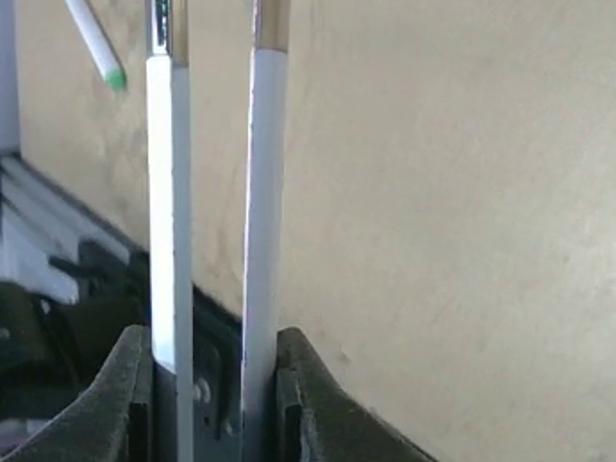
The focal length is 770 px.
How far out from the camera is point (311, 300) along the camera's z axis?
15.81 inches

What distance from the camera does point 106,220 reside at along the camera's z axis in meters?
0.578

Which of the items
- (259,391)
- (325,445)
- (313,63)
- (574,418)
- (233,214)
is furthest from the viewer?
(233,214)

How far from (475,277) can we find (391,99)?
0.272 ft

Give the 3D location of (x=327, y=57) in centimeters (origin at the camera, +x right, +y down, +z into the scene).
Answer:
(0.8, -7.9, 36.0)

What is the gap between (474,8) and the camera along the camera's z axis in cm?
29.7

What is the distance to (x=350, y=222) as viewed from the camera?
1.208 ft

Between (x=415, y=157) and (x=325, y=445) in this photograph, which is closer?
(x=325, y=445)

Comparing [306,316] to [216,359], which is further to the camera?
[216,359]

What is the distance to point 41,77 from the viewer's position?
62.3 cm

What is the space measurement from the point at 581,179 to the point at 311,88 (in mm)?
143

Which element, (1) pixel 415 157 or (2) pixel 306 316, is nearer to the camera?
(1) pixel 415 157

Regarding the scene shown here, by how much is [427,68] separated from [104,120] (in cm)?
30.1

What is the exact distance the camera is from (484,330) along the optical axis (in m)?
0.319

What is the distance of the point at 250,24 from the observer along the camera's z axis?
0.403 metres

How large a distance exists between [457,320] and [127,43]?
297 millimetres

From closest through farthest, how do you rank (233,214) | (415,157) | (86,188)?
1. (415,157)
2. (233,214)
3. (86,188)

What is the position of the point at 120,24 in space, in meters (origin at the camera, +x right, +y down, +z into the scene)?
(-0.125, -0.137, 0.506)

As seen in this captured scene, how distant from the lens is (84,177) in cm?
59.0

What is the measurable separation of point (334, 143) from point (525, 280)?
0.374 feet

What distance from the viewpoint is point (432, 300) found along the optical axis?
0.338 m

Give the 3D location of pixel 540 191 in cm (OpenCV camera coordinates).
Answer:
(8.3, -1.4, 28.9)

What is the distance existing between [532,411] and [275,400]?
0.224 metres
